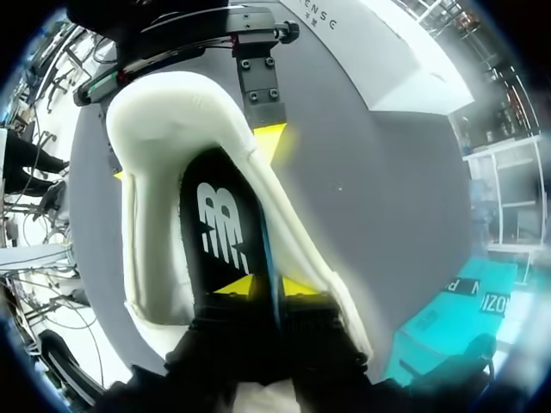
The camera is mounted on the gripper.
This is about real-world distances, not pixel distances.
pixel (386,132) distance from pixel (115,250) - 339 millimeters
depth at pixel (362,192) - 167 millimeters
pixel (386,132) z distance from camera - 178 millimeters
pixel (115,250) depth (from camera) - 134 millimeters
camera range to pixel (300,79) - 167 millimeters
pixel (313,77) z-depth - 169 millimeters
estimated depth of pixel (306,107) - 165 millimeters
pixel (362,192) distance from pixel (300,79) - 143 millimeters
